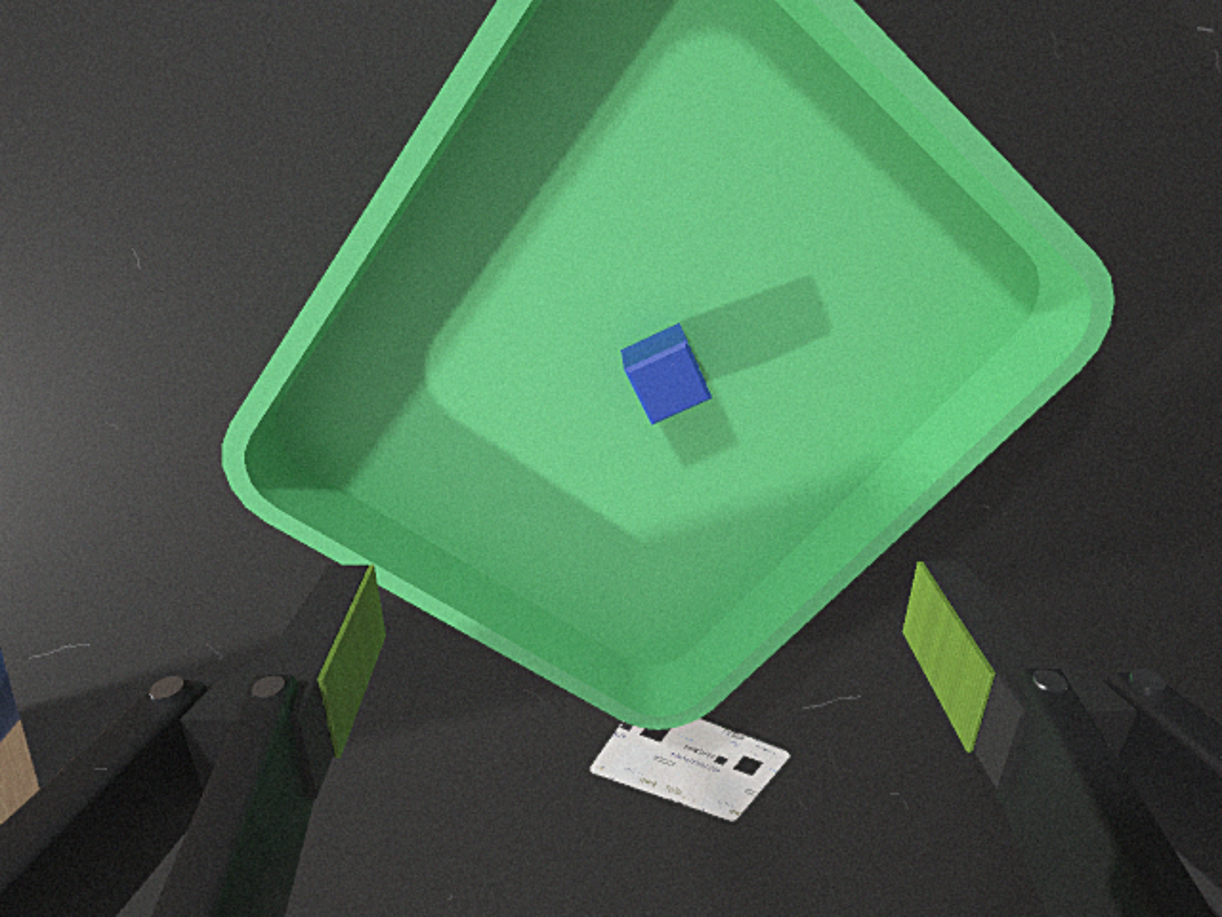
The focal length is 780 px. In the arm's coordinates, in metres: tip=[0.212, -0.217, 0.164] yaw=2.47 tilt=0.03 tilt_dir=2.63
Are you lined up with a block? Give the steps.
Block: pixel (665, 375)
Going straight down, the gripper lands at: (612, 354)
Error right in the picture ~ 0.017 m
Error up in the picture ~ -0.001 m
Picture right, in the arm's axes = (cos(yaw), sin(yaw)) = (cos(2.47), sin(2.47)) = (-0.783, 0.622)
Picture up, in the arm's axes = (-sin(yaw), cos(yaw)) = (-0.622, -0.783)
Move = error right * picture right + error up * picture up = 0.017 * (-0.783, 0.622) + (-0.001) * (-0.622, -0.783) = (-0.013, 0.011) m
New position = tip + move = (0.212, -0.217) + (-0.013, 0.011) = (0.199, -0.206) m
Length of the move = sqrt((-0.013)**2 + 0.011**2) = 0.017 m
Lined up (within 0.02 m)? 0.017 < 0.02, so yes
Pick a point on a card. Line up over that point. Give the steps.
Card: pixel (692, 765)
Going straight down, the gripper lands at: (612, 354)
Error right in the picture ~ 0.040 m
Error up in the picture ~ -0.216 m
Picture right, in the arm's axes = (cos(yaw), sin(yaw)) = (cos(2.47), sin(2.47)) = (-0.783, 0.622)
Picture up, in the arm's axes = (-sin(yaw), cos(yaw)) = (-0.622, -0.783)
Move = error right * picture right + error up * picture up = 0.040 * (-0.783, 0.622) + (-0.216) * (-0.622, -0.783) = (0.103, 0.194) m
New position = tip + move = (0.212, -0.217) + (0.103, 0.194) = (0.315, -0.023) m
Length of the move = sqrt(0.103**2 + 0.194**2) = 0.220 m
Lined up before the move (within 0.02 m)? 0.220 >= 0.02, so no
